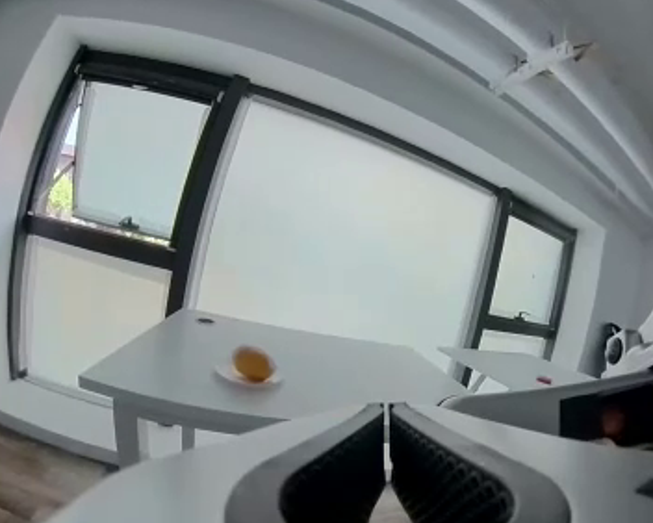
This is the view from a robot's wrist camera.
[request] So how far away from us is point column 358, row 312 in this picture? Tell me briefly.
[reply] Point column 358, row 312 sits about 1.46 meters away.
[request] At what distance from the camera does point column 405, row 384 appear? Tell me briefly.
[reply] It's 0.67 meters away.
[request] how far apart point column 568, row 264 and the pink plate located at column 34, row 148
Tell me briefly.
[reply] I don't see a pink plate.
